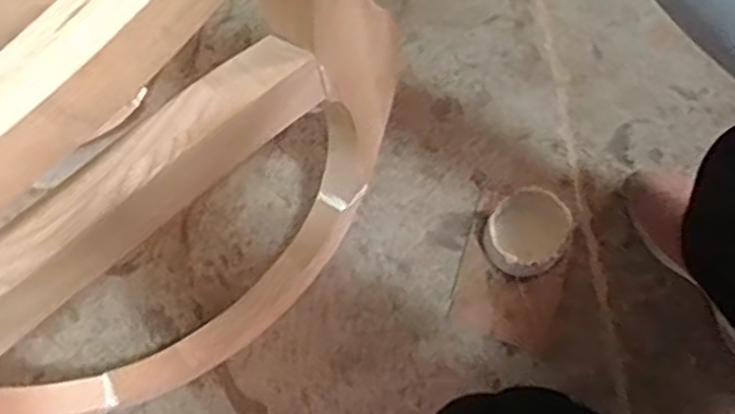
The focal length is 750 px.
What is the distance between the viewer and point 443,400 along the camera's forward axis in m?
0.781

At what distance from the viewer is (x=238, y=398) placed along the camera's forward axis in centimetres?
78.0

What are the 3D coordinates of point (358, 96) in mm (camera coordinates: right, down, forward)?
(-6, -82, 555)

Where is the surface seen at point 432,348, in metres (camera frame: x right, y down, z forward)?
(0.070, 0.151, 0.796)

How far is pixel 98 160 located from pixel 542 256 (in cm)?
52.3

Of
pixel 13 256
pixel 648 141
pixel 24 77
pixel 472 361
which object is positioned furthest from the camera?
pixel 648 141

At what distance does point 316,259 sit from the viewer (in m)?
0.757

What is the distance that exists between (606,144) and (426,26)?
25.9 cm

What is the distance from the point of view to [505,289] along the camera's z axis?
80.9cm

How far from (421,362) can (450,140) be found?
0.258 m

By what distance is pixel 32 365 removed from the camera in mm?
797

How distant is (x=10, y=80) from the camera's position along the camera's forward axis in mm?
232

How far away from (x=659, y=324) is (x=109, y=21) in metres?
0.715

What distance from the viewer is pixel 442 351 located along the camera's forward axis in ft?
2.607

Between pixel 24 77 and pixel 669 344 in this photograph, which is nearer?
pixel 24 77

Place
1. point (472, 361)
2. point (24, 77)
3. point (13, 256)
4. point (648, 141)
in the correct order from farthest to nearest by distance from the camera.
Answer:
point (648, 141) → point (472, 361) → point (13, 256) → point (24, 77)

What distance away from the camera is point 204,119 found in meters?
0.376

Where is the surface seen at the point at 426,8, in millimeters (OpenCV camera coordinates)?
(73, -245, 924)

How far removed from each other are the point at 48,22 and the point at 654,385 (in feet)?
2.383

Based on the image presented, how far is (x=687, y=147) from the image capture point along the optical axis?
34.46 inches

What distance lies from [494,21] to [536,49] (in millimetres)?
63

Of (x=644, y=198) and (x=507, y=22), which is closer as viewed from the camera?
(x=644, y=198)

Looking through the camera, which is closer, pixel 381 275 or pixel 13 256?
pixel 13 256
